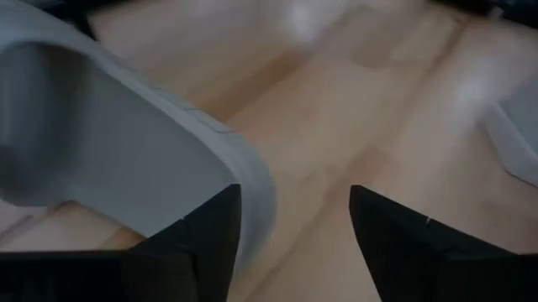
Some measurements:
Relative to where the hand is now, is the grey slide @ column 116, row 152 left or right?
Left for the grey slide @ column 116, row 152.
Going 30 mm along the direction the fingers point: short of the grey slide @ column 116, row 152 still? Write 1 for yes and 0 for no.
1
